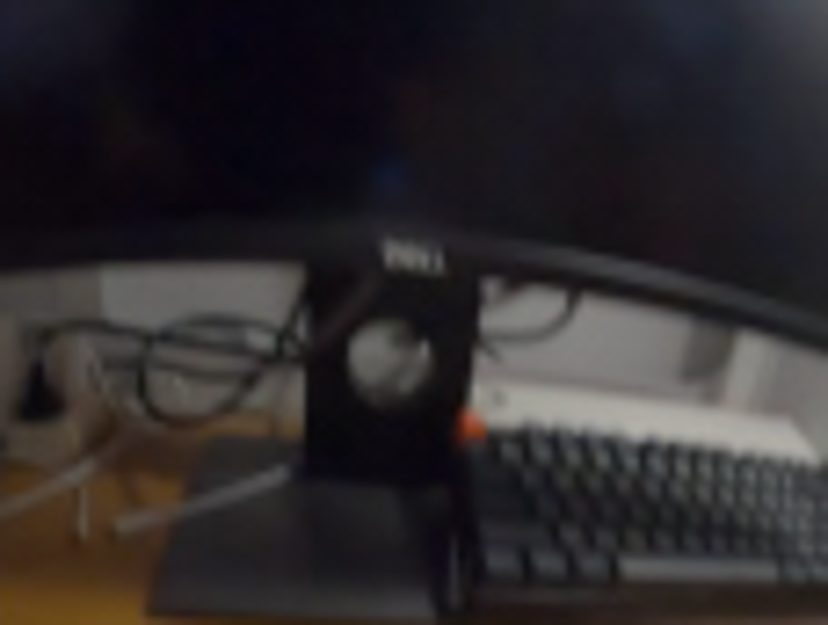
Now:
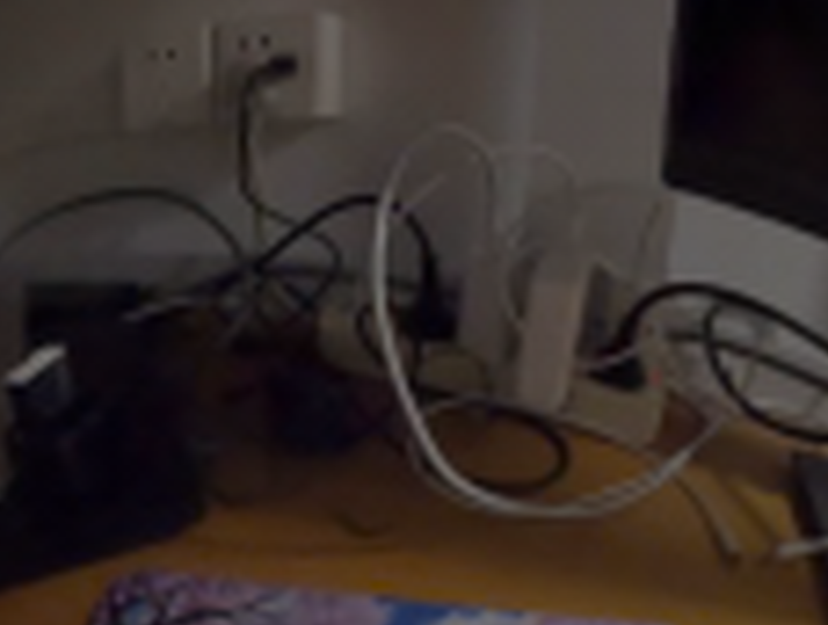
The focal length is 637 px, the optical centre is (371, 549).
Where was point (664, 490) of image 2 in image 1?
[56, 497]
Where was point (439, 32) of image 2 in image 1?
out of view
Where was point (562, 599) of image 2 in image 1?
out of view
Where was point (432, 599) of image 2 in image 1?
out of view
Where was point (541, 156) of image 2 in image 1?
out of view
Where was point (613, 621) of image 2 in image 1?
out of view
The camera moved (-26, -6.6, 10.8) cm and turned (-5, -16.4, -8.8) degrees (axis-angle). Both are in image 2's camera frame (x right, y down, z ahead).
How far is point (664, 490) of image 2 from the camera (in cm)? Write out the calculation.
Same point in image 1: (56, 497)
Lens distortion: too large to triangulate
Estimated depth ≈ 34.7 cm
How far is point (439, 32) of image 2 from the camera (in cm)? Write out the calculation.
Same point in image 1: out of view, so can't triangulate
Estimated depth ≈ 33.7 cm
